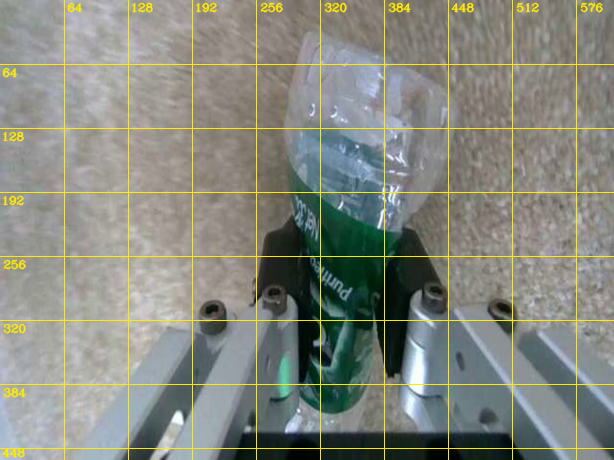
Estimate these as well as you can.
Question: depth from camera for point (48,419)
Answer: From where the picture was taken, point (48,419) is about 269 millimetres away.

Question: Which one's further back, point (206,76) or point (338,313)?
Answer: Of point (206,76) and point (338,313), the one farther from the camera is point (206,76).

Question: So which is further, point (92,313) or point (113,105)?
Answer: Comparing how far point (92,313) and point (113,105) are from the camera, the farther is point (92,313).

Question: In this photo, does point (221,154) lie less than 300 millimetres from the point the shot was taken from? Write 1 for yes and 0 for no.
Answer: 1

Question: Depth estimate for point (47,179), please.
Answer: Point (47,179) appears at a camera distance of 209 millimetres.

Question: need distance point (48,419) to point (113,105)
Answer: The 3D distance between point (48,419) and point (113,105) comes to 230 millimetres.

